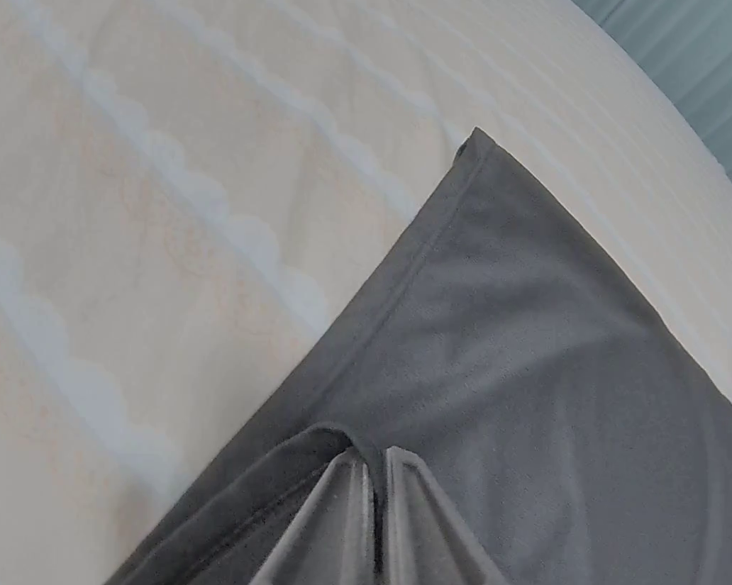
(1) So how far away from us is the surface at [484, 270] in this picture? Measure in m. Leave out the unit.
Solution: 0.180
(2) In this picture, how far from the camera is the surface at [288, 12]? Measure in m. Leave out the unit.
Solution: 0.218
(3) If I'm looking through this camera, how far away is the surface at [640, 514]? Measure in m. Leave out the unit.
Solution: 0.166
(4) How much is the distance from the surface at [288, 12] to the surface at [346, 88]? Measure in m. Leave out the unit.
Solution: 0.090
